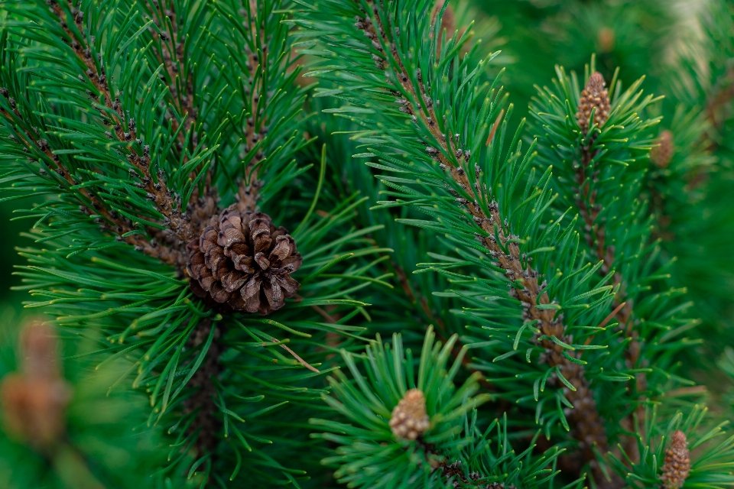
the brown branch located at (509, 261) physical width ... 0.009 metres
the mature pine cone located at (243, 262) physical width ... 0.040 metres
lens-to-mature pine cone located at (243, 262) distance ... 0.263 metres
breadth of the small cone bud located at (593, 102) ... 0.011 metres
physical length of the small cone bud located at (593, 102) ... 0.022 metres
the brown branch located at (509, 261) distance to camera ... 0.259 metres
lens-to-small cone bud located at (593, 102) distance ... 0.280 metres
